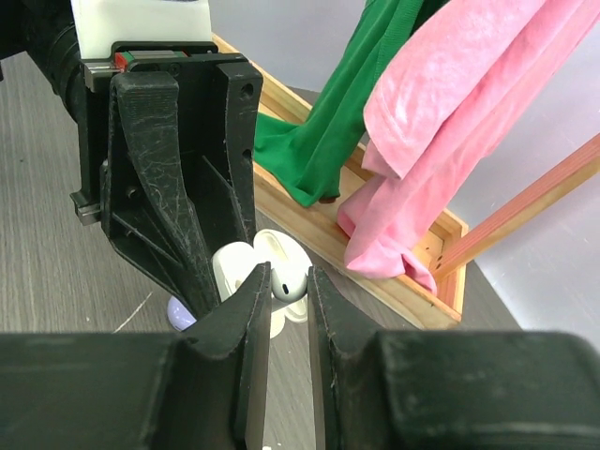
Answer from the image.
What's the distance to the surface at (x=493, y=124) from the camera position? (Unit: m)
0.46 m
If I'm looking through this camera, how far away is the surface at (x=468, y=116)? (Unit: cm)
28 cm
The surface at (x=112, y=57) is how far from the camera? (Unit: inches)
6 in
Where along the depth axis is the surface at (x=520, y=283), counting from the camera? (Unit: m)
0.65 m
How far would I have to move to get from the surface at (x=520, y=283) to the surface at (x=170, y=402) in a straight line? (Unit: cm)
74 cm
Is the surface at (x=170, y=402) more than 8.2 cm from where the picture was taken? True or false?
false
